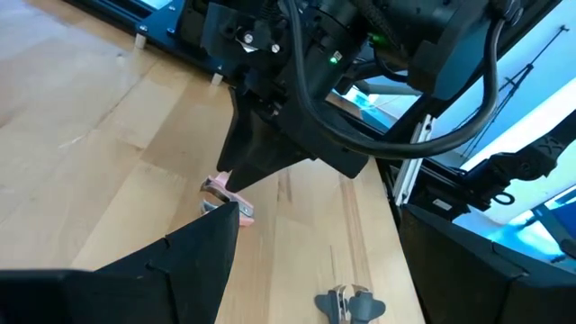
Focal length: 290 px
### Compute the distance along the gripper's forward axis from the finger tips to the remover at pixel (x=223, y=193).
5.6 in

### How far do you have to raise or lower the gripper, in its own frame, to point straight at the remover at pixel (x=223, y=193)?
Down: 2.3 in

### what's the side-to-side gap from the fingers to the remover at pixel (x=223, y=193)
Left: 2.8 in

